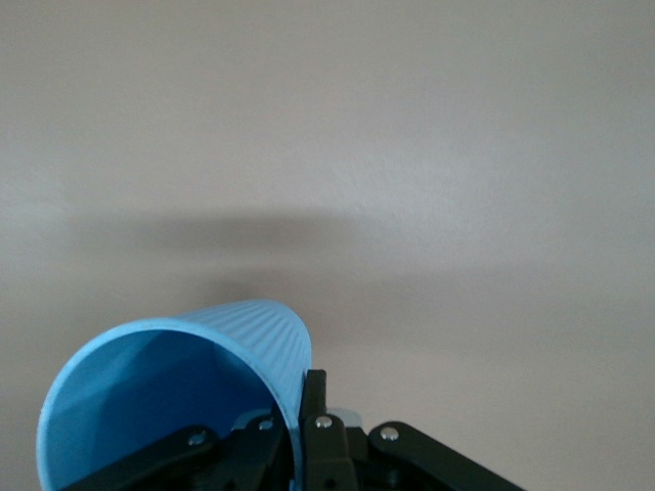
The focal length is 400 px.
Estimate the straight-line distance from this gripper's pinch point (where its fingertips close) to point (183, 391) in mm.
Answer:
67

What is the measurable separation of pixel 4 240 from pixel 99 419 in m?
0.26

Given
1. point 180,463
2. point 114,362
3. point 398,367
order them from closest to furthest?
point 180,463, point 114,362, point 398,367

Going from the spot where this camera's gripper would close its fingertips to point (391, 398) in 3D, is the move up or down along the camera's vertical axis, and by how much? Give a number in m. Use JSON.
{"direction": "down", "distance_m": 0.068}

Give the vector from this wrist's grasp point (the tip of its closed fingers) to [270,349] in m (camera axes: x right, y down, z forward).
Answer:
(-0.015, -0.016, 0.006)

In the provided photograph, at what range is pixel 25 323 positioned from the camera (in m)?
0.33

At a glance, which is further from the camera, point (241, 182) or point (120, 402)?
point (241, 182)

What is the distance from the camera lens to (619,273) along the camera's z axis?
0.32m

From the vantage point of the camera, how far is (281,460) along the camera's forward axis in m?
0.11

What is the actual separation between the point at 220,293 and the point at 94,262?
10.6 cm

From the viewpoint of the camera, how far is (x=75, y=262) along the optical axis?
0.32 meters

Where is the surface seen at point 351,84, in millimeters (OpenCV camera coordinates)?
(17, -127, 309)

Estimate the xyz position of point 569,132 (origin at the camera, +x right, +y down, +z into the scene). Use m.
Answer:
(0.190, -0.091, 0.312)

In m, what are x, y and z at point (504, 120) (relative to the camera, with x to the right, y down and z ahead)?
(0.138, -0.100, 0.311)

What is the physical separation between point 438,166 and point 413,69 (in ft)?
0.26

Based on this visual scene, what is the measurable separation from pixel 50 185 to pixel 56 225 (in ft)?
0.11

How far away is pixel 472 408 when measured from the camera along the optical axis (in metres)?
0.33

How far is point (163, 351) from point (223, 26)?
254 millimetres

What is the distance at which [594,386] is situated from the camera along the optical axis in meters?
0.33

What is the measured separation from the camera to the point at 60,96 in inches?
12.23

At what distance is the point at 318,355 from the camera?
33.0 cm

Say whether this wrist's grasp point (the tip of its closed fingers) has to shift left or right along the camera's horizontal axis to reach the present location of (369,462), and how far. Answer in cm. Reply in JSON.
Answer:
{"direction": "right", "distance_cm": 2.2}

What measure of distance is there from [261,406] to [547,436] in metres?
0.26

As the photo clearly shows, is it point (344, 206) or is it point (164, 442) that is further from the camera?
point (344, 206)

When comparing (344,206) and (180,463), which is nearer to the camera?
(180,463)

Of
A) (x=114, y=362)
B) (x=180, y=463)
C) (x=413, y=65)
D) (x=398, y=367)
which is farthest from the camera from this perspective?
(x=398, y=367)

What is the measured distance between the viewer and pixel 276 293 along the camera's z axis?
0.33 metres
